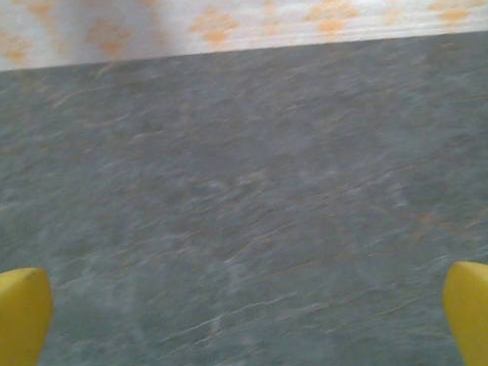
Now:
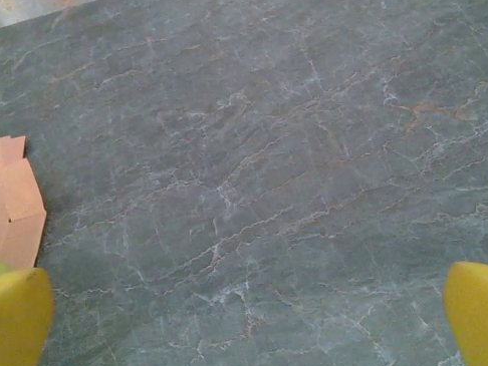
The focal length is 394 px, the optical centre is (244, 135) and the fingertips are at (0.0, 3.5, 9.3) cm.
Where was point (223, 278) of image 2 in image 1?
[218, 353]
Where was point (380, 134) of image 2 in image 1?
[387, 238]
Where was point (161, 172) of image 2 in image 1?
[175, 235]
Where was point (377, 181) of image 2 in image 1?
[378, 284]
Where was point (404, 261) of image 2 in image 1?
out of view
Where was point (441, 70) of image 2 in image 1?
[450, 187]
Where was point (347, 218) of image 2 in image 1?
[346, 315]
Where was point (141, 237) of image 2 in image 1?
[145, 295]
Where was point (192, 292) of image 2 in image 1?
[186, 362]
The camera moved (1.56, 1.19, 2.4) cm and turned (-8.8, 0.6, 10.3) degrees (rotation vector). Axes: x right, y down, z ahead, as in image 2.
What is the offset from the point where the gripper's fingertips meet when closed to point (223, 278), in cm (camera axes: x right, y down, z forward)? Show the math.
In image 1: (218, 353)
Lens distortion: small
With the camera's turn undone = (218, 353) rotated by (8.8, -0.6, -10.3) degrees = (247, 281)
Shift in x = 247 - 223 = 24 px
Pixels from centre = 247 - 244 = 3 px
Depth = (focal length * move right - pixels from centre * move ahead) / shift = (394 * 1.56 - 3 * 2.4) / 24 = (614.64 - 7.2) / 24 = 607.44 / 24 = 25.3 cm
Right of the camera = (x - centre x) * depth / focal length = (223 - 244) * 25.3 / 394 = -1.3 cm
Down from the camera = (y - centre y) * depth / focal length = (278 - 135) * 25.3 / 394 = 9.2 cm
From the fingertips = (right, down, depth) - fingertips = (-1.3, 9.2, 25.3) - (0.0, 3.5, 9.3) = (-1.3, 5.7, 16.0) cm
If I closed now, would that point be between the fingertips? no
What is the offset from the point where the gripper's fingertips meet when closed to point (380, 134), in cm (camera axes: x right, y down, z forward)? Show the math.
In image 1: (387, 238)
Lens distortion: small
With the camera's turn undone = (387, 238) rotated by (8.8, -0.6, -10.3) degrees = (390, 150)
Shift in y = 150 - 134 = 16 px
Pixels from centre = 150 - 135 = 15 px
Depth = (focal length * move down - pixels from centre * move ahead) / shift = (394 * 1.19 - 15 * 2.4) / 16 = (468.86 - 36) / 16 = 432.86 / 16 = 27.1 cm
Right of the camera = (x - centre x) * depth / focal length = (380 - 244) * 27.1 / 394 = 9.4 cm
Down from the camera = (y - centre y) * depth / focal length = (134 - 135) * 27.1 / 394 = -0.1 cm
From the fingertips = (right, down, depth) - fingertips = (9.4, -0.1, 27.1) - (0.0, 3.5, 9.3) = (9.4, -3.6, 17.8) cm
If I closed now, would that point be between the fingertips? no
